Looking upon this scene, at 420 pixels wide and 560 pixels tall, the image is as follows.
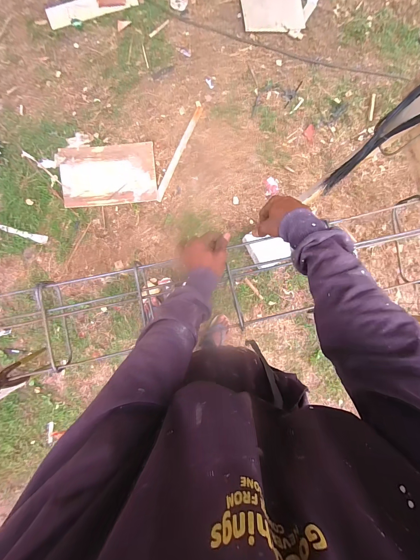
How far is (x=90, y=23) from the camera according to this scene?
1358 millimetres

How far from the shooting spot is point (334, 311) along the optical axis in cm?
35.6

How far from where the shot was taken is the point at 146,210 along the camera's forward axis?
4.471 feet

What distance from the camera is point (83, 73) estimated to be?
1357 mm

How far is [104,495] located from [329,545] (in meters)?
0.173

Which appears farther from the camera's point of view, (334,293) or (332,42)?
(332,42)

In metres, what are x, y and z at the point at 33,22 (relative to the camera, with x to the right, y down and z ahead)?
(-0.917, -1.337, 1.344)

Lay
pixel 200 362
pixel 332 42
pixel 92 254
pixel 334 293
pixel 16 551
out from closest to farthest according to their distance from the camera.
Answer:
pixel 16 551
pixel 334 293
pixel 200 362
pixel 92 254
pixel 332 42

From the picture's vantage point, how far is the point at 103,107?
135.7cm

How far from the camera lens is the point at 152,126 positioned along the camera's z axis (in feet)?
4.460

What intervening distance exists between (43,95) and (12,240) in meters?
0.780

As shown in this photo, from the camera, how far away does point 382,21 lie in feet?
4.901

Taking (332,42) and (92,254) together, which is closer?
(92,254)

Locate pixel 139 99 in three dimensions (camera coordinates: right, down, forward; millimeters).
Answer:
(-374, -958, 1372)

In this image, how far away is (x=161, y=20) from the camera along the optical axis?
1.387 meters

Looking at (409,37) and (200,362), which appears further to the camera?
(409,37)

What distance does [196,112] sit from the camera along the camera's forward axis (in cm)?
137.6

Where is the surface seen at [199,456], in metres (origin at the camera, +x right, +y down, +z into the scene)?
(-0.010, 0.160, 0.234)

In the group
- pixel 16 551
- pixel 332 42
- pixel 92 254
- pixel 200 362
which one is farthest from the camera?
pixel 332 42

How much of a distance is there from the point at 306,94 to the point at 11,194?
164.1cm

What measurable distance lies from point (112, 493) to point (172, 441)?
0.209 ft

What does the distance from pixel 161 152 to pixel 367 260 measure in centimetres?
123.3

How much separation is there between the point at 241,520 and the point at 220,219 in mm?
1313
